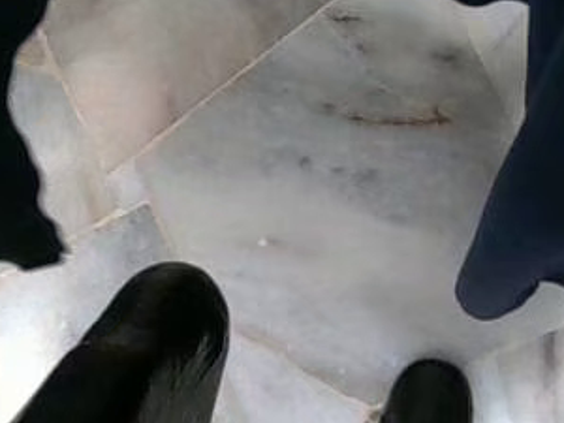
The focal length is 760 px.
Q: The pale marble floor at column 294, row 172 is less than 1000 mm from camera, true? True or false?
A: true
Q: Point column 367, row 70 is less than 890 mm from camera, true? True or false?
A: true
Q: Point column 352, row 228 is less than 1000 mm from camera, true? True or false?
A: true
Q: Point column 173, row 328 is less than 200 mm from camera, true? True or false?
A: true
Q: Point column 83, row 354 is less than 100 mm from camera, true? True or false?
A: true
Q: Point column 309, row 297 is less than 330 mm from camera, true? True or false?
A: false
